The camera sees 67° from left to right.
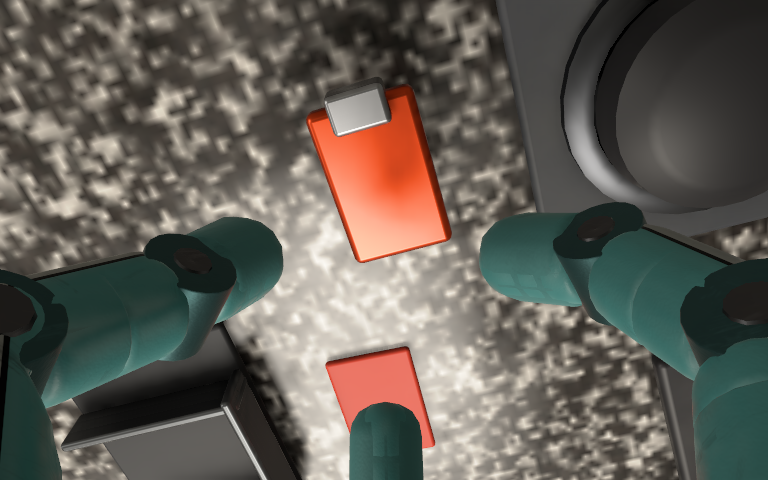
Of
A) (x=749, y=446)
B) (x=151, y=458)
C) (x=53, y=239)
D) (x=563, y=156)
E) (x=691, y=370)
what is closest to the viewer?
(x=749, y=446)

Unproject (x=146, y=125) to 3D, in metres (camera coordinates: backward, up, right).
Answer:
(-0.233, 0.046, -0.095)

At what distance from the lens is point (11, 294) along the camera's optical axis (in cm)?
7.6

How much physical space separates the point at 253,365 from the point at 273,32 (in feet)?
0.515

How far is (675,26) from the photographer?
0.604ft

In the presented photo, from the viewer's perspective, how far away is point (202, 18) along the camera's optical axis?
0.706 ft

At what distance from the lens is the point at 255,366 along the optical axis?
0.943 ft

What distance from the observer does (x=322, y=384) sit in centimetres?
29.3

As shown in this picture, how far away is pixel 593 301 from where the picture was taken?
10.3cm

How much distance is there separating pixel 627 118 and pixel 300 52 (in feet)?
0.392

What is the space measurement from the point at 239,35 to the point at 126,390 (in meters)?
0.181

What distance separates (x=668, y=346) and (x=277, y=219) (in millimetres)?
190

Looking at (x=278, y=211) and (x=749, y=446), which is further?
(x=278, y=211)

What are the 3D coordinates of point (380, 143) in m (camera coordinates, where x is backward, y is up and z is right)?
(-0.199, 0.033, -0.001)

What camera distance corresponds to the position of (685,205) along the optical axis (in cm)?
21.3

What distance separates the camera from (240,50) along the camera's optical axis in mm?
220

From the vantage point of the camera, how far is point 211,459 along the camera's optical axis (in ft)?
1.014

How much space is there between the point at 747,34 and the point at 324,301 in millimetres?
190

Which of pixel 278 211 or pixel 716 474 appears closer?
pixel 716 474

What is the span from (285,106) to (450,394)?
16.3 centimetres

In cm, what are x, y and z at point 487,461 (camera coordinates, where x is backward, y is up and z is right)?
(-31.6, -12.0, 5.6)

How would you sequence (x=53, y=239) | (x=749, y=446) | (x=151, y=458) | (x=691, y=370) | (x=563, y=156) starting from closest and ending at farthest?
(x=749, y=446), (x=691, y=370), (x=563, y=156), (x=53, y=239), (x=151, y=458)

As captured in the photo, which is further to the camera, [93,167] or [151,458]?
[151,458]
